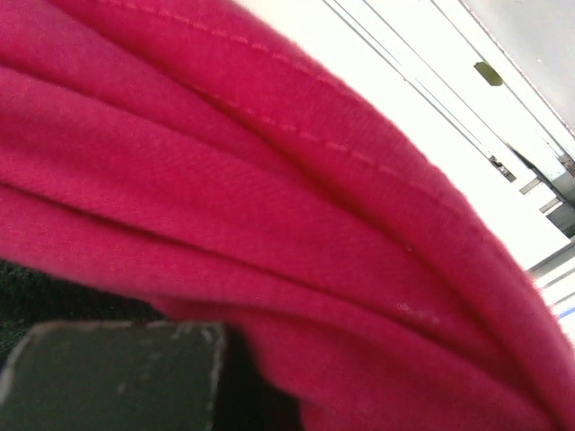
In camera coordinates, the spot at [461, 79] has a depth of 9.9 in.
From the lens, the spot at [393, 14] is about 8.9 in away.
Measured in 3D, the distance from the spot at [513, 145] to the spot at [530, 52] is 2.6 in.
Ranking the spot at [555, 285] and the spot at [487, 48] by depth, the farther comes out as the spot at [555, 285].
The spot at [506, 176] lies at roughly 10.4 in from the camera.
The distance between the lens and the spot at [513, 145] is 10.5 in.
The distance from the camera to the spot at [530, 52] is 9.4 in.
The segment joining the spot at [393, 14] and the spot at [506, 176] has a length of 5.7 in.
